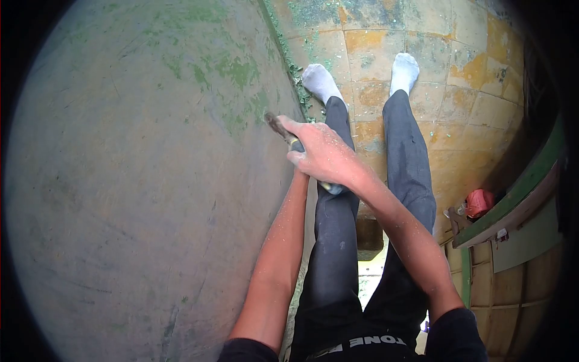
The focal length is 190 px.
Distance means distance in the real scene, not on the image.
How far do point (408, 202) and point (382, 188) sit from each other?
24.7cm

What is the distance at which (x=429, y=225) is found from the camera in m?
0.332

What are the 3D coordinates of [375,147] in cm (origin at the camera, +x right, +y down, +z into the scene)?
(42.9, -20.7, 82.3)

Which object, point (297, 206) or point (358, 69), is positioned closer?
point (297, 206)

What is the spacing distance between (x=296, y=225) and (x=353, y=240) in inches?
8.47

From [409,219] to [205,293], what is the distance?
0.902 feet

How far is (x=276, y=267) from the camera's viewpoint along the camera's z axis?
25.4 cm

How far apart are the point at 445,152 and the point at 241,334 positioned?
3.702 feet

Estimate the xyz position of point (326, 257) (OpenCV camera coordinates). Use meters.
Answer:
(0.091, 0.157, 0.410)

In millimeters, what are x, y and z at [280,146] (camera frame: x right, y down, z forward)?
(-17, -100, 412)

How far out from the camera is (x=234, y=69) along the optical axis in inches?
9.35

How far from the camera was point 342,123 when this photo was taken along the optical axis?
1.762ft

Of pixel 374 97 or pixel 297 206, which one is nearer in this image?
pixel 297 206

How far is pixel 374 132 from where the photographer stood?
74.1cm

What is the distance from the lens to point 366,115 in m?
0.666

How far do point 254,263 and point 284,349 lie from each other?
359 mm

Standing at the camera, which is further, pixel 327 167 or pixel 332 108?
pixel 332 108

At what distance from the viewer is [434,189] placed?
1.065 meters

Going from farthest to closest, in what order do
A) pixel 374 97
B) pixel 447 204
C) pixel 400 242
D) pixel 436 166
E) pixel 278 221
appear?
pixel 447 204 > pixel 436 166 > pixel 374 97 > pixel 278 221 > pixel 400 242

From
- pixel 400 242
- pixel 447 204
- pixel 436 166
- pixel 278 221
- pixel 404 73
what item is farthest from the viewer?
pixel 447 204

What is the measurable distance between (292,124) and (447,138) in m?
0.882

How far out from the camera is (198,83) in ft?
0.553

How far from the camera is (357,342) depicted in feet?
0.500
